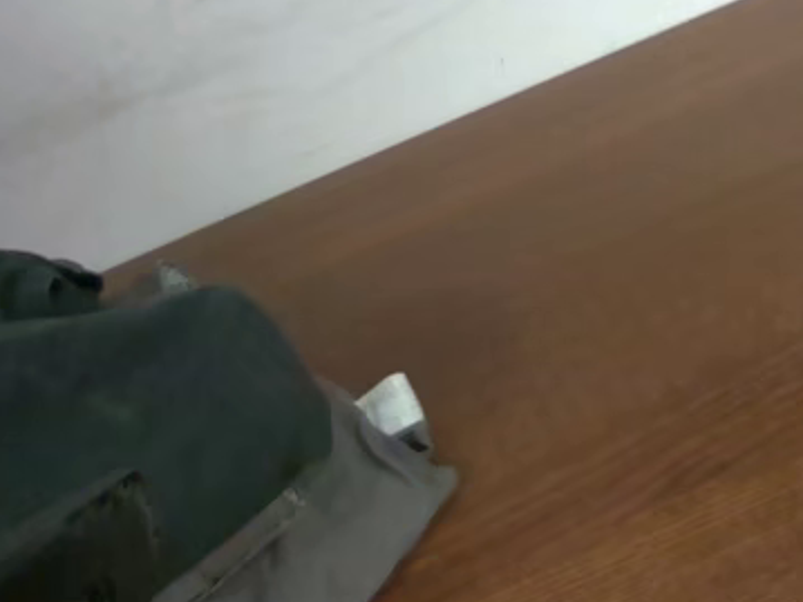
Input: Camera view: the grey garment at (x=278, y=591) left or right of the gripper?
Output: left
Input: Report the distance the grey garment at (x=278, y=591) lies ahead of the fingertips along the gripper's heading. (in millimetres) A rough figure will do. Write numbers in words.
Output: one hundred seven millimetres
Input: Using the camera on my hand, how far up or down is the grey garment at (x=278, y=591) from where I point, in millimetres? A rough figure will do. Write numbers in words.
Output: down: one hundred fifty-three millimetres
